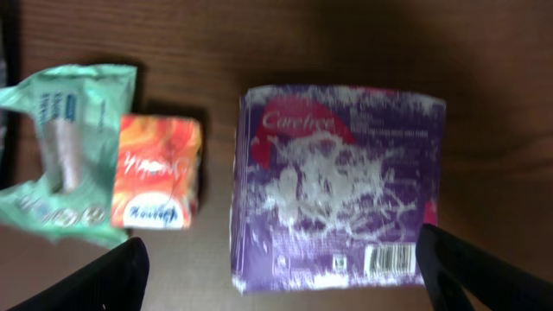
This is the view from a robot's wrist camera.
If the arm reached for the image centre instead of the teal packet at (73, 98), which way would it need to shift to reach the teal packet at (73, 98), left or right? left
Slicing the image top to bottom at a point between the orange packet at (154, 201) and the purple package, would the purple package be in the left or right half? right
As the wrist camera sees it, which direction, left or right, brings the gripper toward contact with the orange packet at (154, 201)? left
